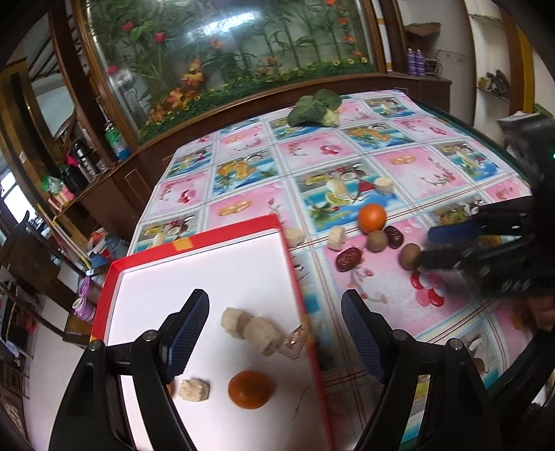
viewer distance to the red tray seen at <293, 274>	0.19 m
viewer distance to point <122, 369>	0.05 m
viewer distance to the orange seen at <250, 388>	0.12 m
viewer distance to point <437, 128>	0.35 m
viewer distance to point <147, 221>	0.36 m
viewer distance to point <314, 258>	0.22 m
